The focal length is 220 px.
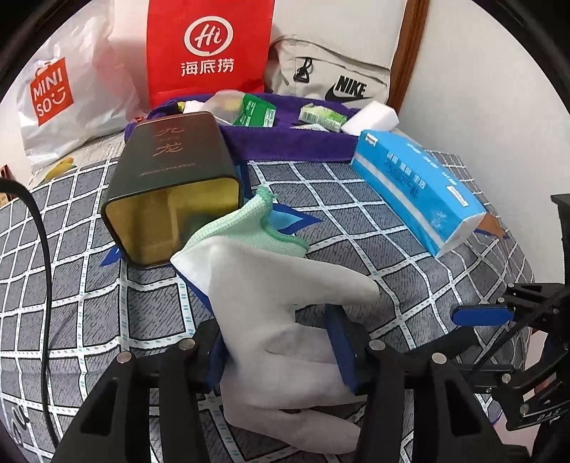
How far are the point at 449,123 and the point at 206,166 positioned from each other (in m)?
0.742

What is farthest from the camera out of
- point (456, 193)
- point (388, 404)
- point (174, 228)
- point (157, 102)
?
point (157, 102)

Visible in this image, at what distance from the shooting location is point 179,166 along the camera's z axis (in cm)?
10.0

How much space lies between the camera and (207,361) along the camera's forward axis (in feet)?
0.227

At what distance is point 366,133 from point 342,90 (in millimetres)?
258

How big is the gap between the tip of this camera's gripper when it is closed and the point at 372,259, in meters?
0.079

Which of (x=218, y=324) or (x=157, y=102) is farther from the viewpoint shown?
(x=157, y=102)

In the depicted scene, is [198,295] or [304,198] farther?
[304,198]

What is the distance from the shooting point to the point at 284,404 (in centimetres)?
7.7

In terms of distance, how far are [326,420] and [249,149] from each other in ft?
0.766

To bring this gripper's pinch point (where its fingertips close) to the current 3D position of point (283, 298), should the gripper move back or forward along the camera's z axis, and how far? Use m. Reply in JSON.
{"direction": "back", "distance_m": 0.037}

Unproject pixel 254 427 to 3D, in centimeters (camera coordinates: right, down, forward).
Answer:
(-1.3, 8.5, 7.6)

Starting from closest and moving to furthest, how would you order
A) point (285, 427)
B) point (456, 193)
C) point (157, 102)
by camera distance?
point (285, 427), point (456, 193), point (157, 102)

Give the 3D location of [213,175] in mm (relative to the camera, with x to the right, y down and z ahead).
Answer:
(-33, -36, 100)

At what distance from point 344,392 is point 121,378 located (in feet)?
0.297

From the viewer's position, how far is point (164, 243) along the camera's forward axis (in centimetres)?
12.0

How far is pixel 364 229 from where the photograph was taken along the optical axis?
186 millimetres

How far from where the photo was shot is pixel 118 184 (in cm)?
8.8

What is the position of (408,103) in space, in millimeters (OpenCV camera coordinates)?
(443, -503, 544)

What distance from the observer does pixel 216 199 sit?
0.110 metres

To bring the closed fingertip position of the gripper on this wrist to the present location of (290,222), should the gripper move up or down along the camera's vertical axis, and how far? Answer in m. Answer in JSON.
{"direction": "up", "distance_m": 0.055}

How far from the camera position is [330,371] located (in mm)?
85

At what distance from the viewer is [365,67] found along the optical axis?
1.201ft

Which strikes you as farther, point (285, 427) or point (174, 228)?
point (174, 228)

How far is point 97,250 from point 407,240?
0.269 metres

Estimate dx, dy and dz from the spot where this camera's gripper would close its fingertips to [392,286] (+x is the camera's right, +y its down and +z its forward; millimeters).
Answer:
(81, -7, 13)

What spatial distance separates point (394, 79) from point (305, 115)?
0.536m
